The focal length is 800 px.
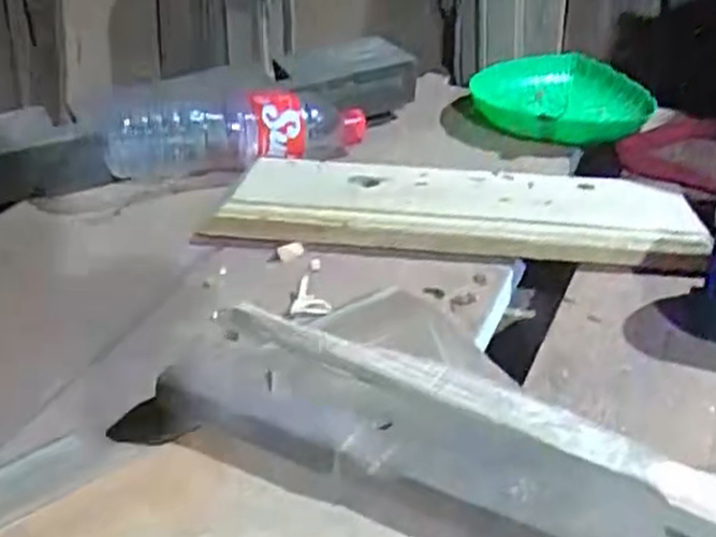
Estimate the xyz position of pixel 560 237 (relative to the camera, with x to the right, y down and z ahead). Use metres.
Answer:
(0.150, -0.023, 0.584)

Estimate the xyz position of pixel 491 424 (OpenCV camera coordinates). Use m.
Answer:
(0.064, 0.076, 0.385)

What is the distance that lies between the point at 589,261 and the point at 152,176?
1.207ft

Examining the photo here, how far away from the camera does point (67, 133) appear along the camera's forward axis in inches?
27.13

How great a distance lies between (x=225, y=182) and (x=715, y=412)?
43.2cm

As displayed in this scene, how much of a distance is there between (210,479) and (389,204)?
0.951 feet

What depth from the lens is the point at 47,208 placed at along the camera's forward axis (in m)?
0.66

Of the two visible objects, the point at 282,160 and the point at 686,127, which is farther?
the point at 686,127

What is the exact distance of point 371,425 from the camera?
0.38 metres

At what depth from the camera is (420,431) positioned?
0.38 m

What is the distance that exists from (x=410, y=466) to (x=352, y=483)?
0.03m

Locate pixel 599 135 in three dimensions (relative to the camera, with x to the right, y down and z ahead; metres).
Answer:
(0.229, -0.126, 0.751)

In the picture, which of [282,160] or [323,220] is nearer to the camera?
[323,220]

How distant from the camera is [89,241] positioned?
634mm

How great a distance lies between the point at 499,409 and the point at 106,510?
0.19 metres

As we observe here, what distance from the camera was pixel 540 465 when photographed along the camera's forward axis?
358mm

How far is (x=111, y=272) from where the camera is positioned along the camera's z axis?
1.984ft

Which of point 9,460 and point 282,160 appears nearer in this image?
point 9,460

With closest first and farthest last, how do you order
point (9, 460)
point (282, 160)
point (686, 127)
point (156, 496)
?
point (156, 496) → point (9, 460) → point (282, 160) → point (686, 127)

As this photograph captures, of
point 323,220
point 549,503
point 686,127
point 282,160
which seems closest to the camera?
point 549,503

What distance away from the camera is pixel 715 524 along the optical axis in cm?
35.1

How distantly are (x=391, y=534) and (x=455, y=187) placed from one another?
337mm

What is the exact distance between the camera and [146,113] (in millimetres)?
657
